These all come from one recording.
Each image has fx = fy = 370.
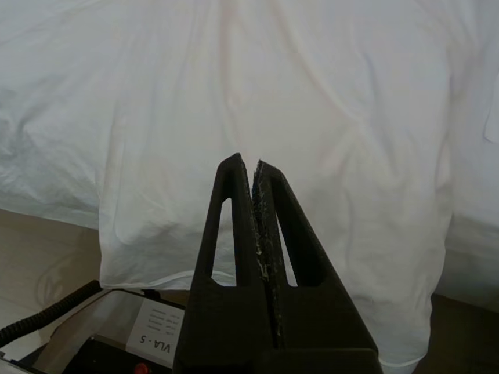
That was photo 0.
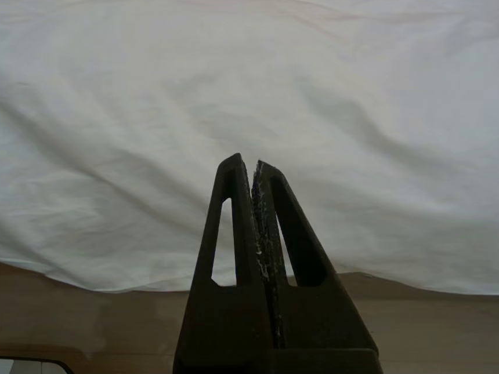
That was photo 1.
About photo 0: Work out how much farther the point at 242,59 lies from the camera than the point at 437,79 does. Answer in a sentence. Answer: The point at 242,59 is farther from the camera than the point at 437,79 by 2.4 inches.
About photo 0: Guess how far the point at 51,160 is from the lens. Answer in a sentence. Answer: The distance from the camera to the point at 51,160 is 19.4 inches.
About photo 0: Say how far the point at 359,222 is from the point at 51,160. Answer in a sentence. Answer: The Euclidean distance from the point at 359,222 to the point at 51,160 measures 15.9 inches.
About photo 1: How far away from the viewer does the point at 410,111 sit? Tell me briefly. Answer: The camera depth at the point at 410,111 is 12.8 inches.
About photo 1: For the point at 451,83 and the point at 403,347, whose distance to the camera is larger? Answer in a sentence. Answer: Of the point at 451,83 and the point at 403,347, the more distant from the viewpoint is the point at 403,347.
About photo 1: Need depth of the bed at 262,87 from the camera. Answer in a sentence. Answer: The distance between the lens and the bed at 262,87 is 12.5 inches.
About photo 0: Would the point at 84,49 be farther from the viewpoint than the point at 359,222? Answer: yes
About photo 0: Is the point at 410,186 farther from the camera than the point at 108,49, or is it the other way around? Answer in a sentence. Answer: As for the point at 410,186 and the point at 108,49, the farther away is the point at 108,49.
